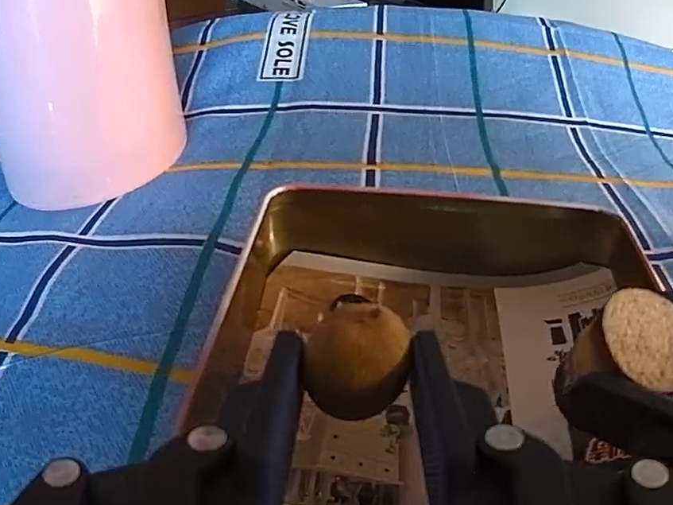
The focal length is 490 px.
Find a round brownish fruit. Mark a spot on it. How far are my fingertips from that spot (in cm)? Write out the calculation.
Where the fingertips would meet: pixel (354, 350), depth ≈ 13.1 cm
Round brownish fruit: pixel (358, 363), depth ≈ 10.4 cm
Forward = object depth − fingertip depth = 10.4 − 13.1 = -2.7 cm
Right of the fingertips ≈ 0.1 cm
Down from the fingertips ≈ -0.4 cm
Distance = √(forward² + right² + down²) = √((-2.7)² + 0.1² + (-0.4)²) = 2.7 cm
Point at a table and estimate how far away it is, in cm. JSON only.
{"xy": [528, 94], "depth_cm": 36.6}
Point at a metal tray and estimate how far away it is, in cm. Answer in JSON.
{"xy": [440, 221], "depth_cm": 19.7}
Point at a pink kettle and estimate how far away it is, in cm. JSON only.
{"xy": [72, 21], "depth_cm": 20.9}
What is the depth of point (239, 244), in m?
0.231
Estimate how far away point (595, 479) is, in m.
0.068
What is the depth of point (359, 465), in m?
0.143
